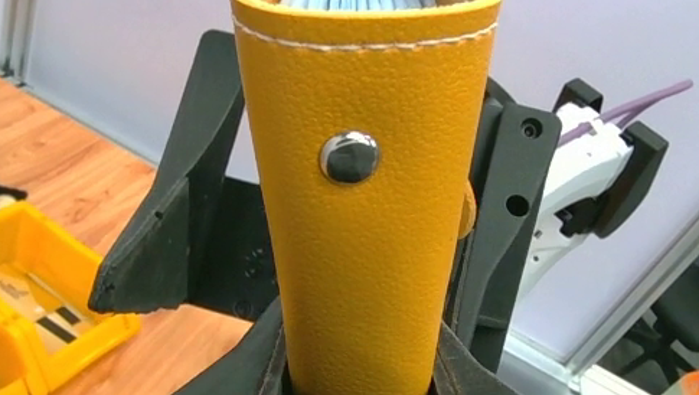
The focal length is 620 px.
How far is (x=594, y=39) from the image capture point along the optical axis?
764mm

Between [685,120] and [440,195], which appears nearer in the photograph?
[440,195]

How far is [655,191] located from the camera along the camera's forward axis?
81.7 centimetres

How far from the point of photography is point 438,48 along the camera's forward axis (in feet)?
0.21

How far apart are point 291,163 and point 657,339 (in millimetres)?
2735

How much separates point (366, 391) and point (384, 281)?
21 mm

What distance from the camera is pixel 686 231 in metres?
0.82

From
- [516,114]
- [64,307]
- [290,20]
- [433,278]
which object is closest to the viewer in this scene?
[290,20]

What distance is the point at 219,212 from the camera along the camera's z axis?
0.752 ft

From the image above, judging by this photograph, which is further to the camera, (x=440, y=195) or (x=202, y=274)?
(x=202, y=274)

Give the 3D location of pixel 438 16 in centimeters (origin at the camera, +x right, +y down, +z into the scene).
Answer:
(0.9, -1.8, 6.2)

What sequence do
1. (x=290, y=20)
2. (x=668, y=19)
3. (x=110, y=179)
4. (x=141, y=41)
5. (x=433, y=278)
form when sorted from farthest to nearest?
(x=141, y=41), (x=110, y=179), (x=668, y=19), (x=433, y=278), (x=290, y=20)

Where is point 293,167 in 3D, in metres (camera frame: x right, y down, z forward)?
(-0.006, -0.003, 0.072)

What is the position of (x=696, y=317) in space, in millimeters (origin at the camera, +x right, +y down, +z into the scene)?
(1272, 439, 2198)

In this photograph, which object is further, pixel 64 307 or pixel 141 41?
pixel 141 41

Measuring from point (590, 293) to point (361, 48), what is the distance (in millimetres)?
930

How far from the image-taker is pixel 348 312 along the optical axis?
0.269 feet

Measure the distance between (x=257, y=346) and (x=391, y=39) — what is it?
0.07 metres

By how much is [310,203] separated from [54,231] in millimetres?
655

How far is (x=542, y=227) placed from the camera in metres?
0.52

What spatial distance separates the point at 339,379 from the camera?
0.294 ft

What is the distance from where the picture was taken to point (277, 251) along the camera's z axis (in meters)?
0.08

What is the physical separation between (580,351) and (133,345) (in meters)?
0.66
